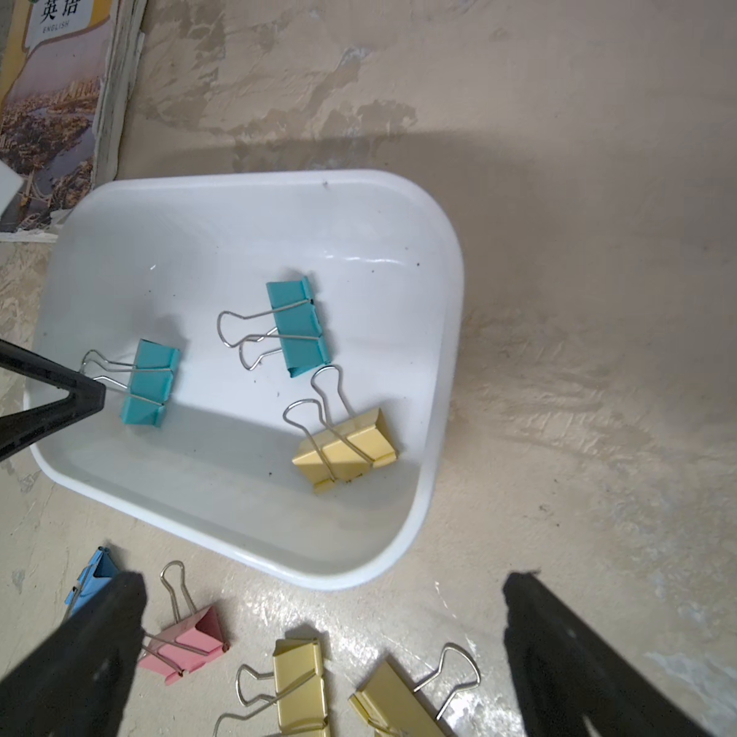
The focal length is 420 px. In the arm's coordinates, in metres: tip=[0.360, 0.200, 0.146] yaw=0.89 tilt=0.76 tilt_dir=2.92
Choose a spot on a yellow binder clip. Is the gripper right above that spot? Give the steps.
Yellow binder clip: pixel (352, 449)
Where the gripper would land: (395, 545)
Offset right in the picture ≈ -0.031 m
Offset up in the picture ≈ 0.034 m
Picture right, in the arm's axes = (cos(yaw), sin(yaw)) = (cos(0.89), sin(0.89)) = (0.629, 0.777)
Picture up, in the arm's axes = (-sin(yaw), cos(yaw)) = (-0.777, 0.629)
Move = offset right · picture right + offset up · picture up = -0.031 · (0.629, 0.777) + 0.034 · (-0.777, 0.629) = (-0.046, -0.003) m
New position = tip + move = (0.360, 0.200) + (-0.046, -0.003) = (0.314, 0.197) m
Distance to move = √((-0.046)² + (-0.003)²) = 0.046 m
Lined up (within 0.02 m)? 0.046 ≥ 0.02, so no
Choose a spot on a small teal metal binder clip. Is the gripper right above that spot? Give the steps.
Small teal metal binder clip: pixel (303, 349)
Where the gripper would land: (395, 545)
Offset right in the picture ≈ -0.063 m
Offset up in the picture ≈ 0.088 m
Picture right, in the arm's axes = (cos(yaw), sin(yaw)) = (cos(0.89), sin(0.89)) = (0.629, 0.777)
Picture up, in the arm's axes = (-sin(yaw), cos(yaw)) = (-0.777, 0.629)
Move = offset right · picture right + offset up · picture up = -0.063 · (0.629, 0.777) + 0.088 · (-0.777, 0.629) = (-0.108, 0.006) m
New position = tip + move = (0.360, 0.200) + (-0.108, 0.006) = (0.252, 0.206) m
Distance to move = √((-0.108)² + 0.006²) = 0.108 m
Lined up (within 0.02 m)? 0.108 ≥ 0.02, so no
